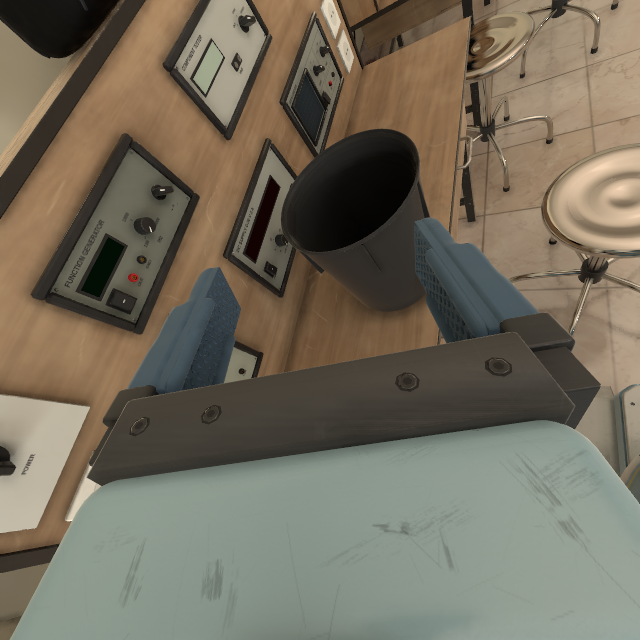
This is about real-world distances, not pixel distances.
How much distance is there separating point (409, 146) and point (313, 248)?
0.237 meters

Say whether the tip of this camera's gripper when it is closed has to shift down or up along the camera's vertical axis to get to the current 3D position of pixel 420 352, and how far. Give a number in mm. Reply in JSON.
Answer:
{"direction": "down", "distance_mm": 33}

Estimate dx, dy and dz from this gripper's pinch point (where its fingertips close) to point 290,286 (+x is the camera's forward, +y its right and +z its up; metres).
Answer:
(0.600, -0.074, 0.059)

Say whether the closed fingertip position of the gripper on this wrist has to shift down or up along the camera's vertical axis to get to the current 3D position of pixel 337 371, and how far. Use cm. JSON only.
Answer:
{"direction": "down", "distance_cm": 3.8}

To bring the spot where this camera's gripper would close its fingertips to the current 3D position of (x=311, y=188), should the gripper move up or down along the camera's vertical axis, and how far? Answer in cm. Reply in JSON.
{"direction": "up", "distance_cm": 22.6}

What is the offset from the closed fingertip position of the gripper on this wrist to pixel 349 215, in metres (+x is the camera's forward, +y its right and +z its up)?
(0.499, 0.065, 0.202)

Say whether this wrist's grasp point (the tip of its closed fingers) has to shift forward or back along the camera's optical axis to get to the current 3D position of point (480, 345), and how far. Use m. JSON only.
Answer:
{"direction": "back", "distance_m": 0.088}

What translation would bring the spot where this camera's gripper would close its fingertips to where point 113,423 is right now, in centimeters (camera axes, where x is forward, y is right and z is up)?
(-6.6, -5.9, -5.5)

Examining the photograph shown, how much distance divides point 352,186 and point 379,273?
0.714ft

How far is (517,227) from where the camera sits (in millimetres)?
1349

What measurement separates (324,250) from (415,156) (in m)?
0.253

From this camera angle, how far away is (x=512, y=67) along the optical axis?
67.34 inches

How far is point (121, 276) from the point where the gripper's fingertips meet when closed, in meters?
0.387

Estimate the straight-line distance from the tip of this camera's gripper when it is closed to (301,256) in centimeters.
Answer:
65.4

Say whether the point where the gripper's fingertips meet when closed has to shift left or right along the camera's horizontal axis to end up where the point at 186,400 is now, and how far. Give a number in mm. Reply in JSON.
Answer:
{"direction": "left", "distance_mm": 32}

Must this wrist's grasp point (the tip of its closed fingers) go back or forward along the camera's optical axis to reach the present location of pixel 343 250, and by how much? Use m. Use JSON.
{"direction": "forward", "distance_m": 0.277}

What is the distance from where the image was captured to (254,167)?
25.16 inches

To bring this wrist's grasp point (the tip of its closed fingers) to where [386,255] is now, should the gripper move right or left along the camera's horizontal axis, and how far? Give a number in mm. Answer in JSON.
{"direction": "right", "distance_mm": 104}

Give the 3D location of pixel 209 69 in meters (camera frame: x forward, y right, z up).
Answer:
(0.530, -0.196, 0.445)

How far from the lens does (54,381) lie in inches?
14.33
